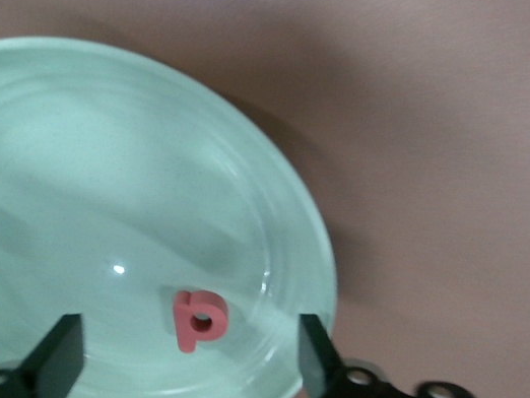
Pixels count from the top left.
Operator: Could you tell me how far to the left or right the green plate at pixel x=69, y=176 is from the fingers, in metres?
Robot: 0.049 m to the left to line up with the green plate.
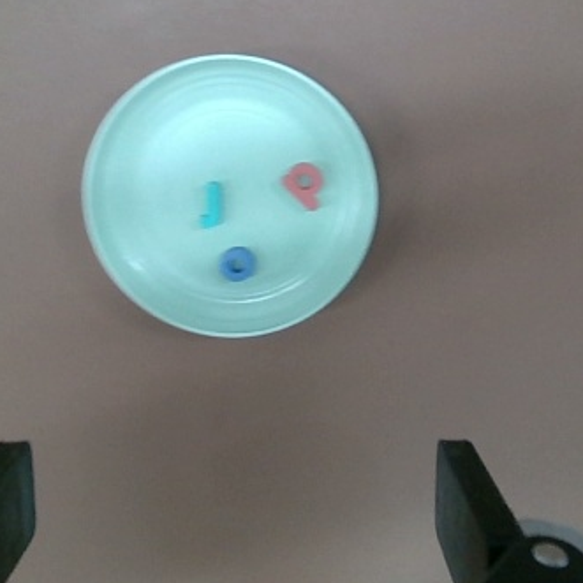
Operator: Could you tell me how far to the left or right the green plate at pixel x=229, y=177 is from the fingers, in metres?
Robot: 0.025 m to the left to line up with the green plate at pixel x=229, y=177.
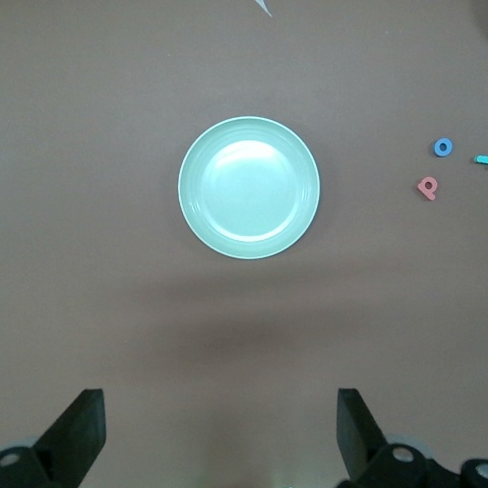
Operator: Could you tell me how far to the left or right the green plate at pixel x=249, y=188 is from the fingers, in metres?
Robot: 0.013 m to the right to line up with the green plate.
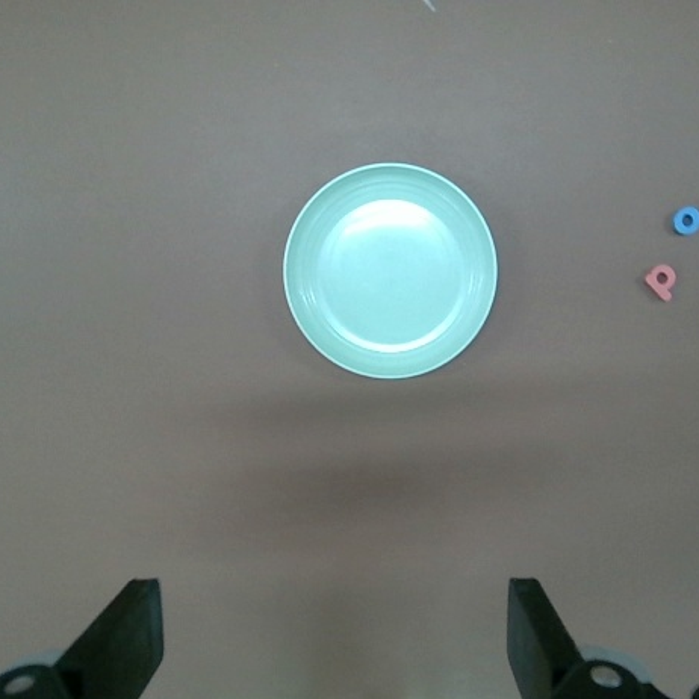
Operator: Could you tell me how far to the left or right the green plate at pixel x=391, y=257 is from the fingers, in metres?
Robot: 0.026 m to the right to line up with the green plate.
